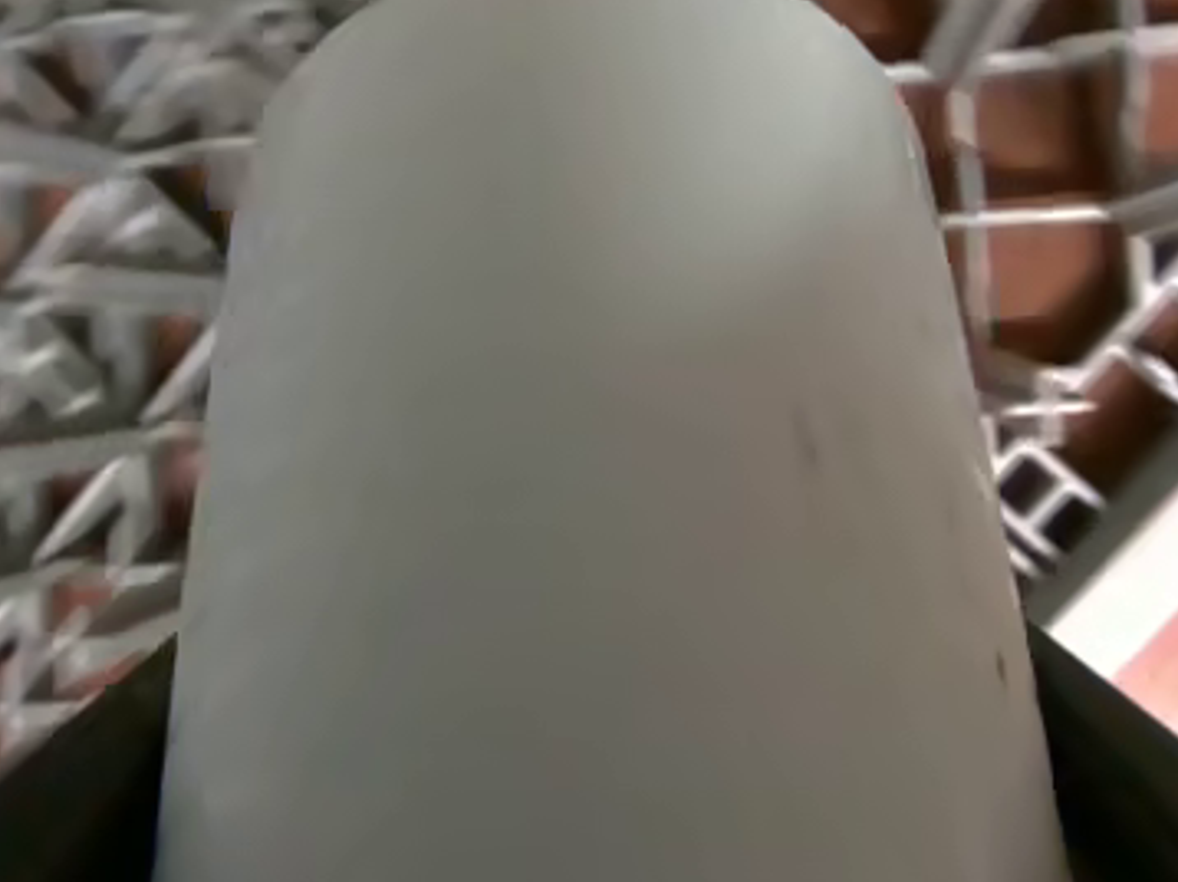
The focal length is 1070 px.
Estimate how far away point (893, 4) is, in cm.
25.5
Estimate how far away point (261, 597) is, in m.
0.071
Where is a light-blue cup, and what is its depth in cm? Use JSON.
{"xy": [603, 462], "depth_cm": 6.7}
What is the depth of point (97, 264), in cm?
29.6
